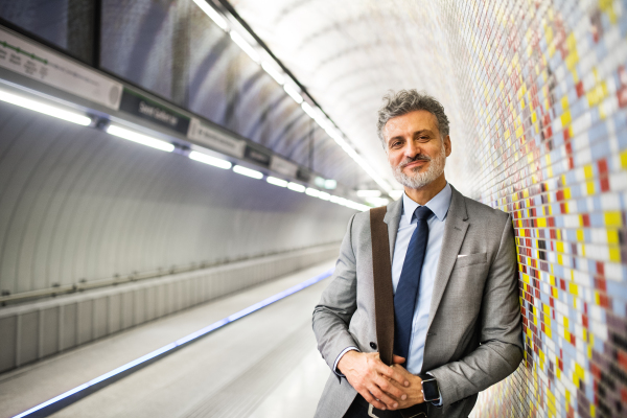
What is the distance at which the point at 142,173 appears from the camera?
7.46 m

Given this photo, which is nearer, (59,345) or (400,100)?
(400,100)

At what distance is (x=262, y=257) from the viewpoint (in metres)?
14.7

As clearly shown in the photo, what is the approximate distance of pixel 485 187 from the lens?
100.0 inches

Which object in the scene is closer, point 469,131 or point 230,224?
point 469,131

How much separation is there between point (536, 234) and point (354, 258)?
0.95 meters

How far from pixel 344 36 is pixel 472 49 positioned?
187 inches

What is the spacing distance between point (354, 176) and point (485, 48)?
22.4 metres

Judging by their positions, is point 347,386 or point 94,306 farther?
point 94,306

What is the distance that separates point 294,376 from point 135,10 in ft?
20.2

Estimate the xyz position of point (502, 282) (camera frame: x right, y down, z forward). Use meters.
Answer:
(0.82, 0.32, 1.60)

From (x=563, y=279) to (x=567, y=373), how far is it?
292mm

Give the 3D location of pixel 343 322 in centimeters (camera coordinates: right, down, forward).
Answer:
(17, 63, 206)

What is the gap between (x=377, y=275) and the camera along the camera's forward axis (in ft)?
6.14

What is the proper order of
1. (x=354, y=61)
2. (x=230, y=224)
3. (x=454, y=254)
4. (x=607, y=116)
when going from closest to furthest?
(x=607, y=116) → (x=454, y=254) → (x=354, y=61) → (x=230, y=224)

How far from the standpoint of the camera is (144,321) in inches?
316

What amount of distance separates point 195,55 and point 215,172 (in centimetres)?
310

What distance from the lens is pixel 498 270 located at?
1620 mm

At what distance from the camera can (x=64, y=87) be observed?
398 cm

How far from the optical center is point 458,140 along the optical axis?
405cm

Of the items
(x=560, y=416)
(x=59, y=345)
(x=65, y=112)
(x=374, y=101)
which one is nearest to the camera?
(x=560, y=416)

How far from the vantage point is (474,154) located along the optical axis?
2852 mm

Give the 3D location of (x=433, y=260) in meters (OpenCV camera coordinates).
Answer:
(0.59, 0.26, 1.81)
